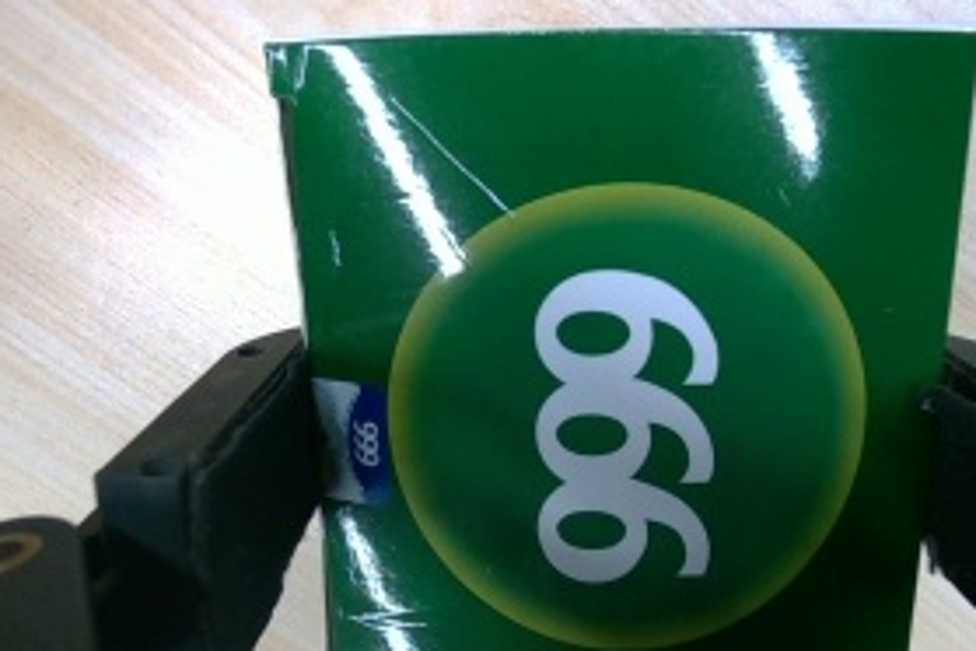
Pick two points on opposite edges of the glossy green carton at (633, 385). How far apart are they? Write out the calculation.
Physical size ≈ 6.6 cm
Endpoints: (320, 385), (925, 385)
Size in the image = 925 - 320 = 605 px
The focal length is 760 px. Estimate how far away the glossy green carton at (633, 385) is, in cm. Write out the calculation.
Depth = focal length · physical size / size in the image = 760 · 6.6 / 605 = 8.3 cm
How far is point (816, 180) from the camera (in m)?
0.08
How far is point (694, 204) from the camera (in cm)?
7.7
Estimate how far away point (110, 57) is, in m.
0.16
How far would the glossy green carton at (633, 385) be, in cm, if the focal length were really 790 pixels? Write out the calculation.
Depth = focal length · physical size / size in the image = 790 · 6.6 / 605 = 8.6 cm
